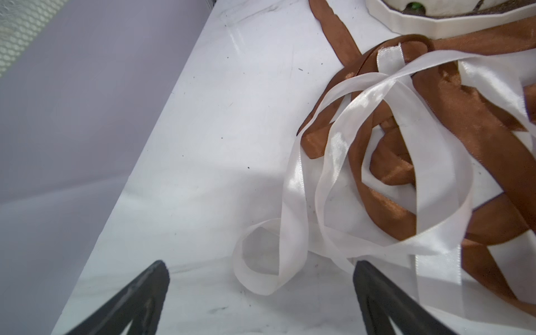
- gripper aim correction toward the brown ribbon at (475,116): right 5.6 inches / up 2.3 inches
- the white ribbon at (292,203) left-right offset relative to the gripper: right 0.9 inches
- gripper approach offset of the brown ribbon at (475,116): 2.5 inches
- distance camera to the white ribbon at (292,203): 6.2 inches
